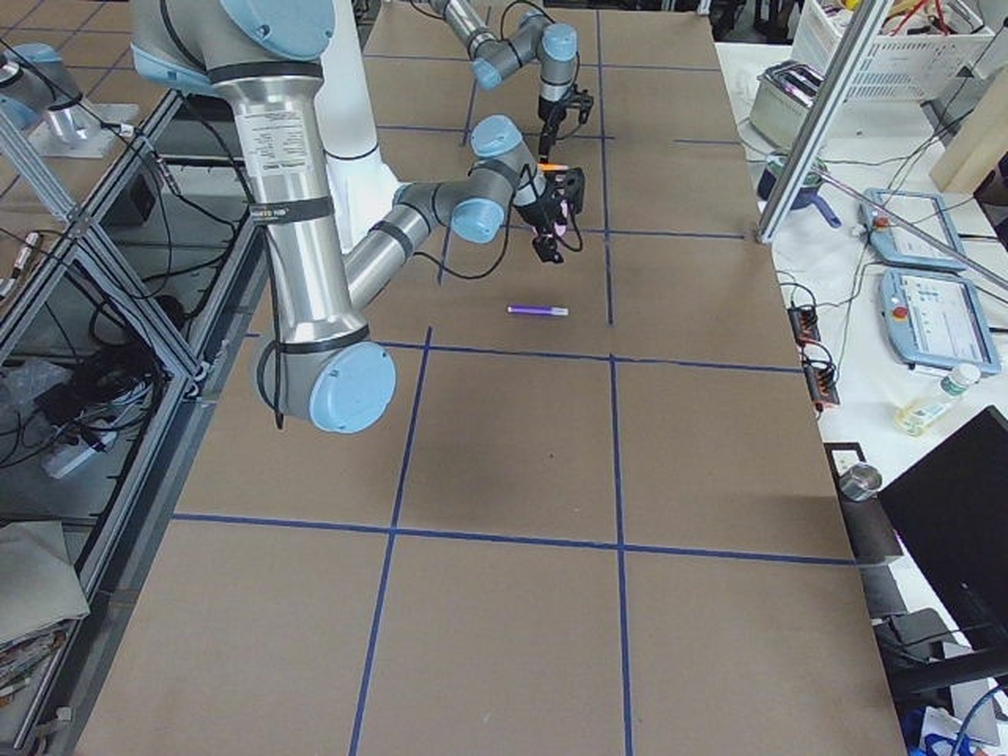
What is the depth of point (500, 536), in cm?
102.0
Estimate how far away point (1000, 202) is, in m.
1.82
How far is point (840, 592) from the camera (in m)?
0.96
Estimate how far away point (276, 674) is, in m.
0.89
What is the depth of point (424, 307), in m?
1.32
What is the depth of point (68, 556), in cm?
170.8
